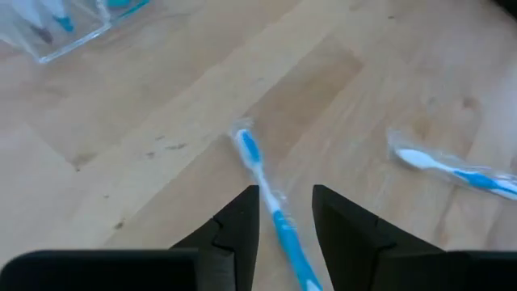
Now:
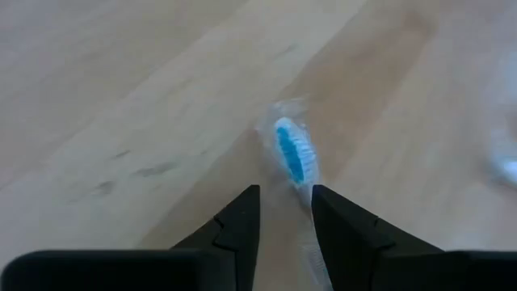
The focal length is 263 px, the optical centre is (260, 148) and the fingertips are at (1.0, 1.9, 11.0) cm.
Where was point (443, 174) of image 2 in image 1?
[358, 159]
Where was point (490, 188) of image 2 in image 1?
[394, 168]
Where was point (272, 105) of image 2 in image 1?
[237, 120]
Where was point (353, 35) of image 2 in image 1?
[302, 70]
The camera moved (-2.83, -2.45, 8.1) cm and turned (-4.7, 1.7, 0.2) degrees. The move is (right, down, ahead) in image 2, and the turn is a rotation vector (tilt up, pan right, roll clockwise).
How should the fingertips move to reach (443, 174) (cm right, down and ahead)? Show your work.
In image 1: (358, 159)
Lens distortion: small
Without the rotation = (358, 159) rotated by (4.7, -1.7, -0.2) degrees = (349, 137)
Shift in x = 349 - 443 = -94 px
Pixels from centre = 349 - 260 = 89 px
Depth = (focal length · move right - pixels from centre · move ahead) / shift = (263 · (-2.83) - 89 · 8.1) / (-94) = (-744.29 - 720.9) / (-94) = -1465.19 / (-94) = 15.6 cm
Right of the camera = (x - centre x) · depth / focal length = (443 - 260) · 15.6 / 263 = 10.9 cm
Down from the camera = (y - centre y) · depth / focal length = (174 - 148) · 15.6 / 263 = 1.5 cm
Offset = (right, down, depth) - fingertips = (10.9, 1.5, 15.6) - (1.0, 1.9, 11.0) = (9.9, -0.4, 4.6) cm
Is that point where the fingertips would close? no
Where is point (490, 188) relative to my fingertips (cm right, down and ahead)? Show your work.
In image 1: (394, 168)
Lens distortion: small
Without the rotation = (394, 168) rotated by (4.7, -1.7, -0.2) degrees = (384, 146)
Shift in x = 384 - 490 = -106 px
Pixels from centre = 384 - 260 = 124 px
Depth = (focal length · move right - pixels from centre · move ahead) / shift = (263 · (-2.83) - 124 · 8.1) / (-106) = (-744.29 - 1004.4) / (-106) = -1748.69 / (-106) = 16.5 cm
Right of the camera ≈ 14.7 cm
Down from the camera ≈ 2.6 cm
Offset = (right, down, depth) - fingertips = (14.7, 2.6, 16.5) - (1.0, 1.9, 11.0) = (13.7, 0.7, 5.5) cm
Is that point where the fingertips would close? no
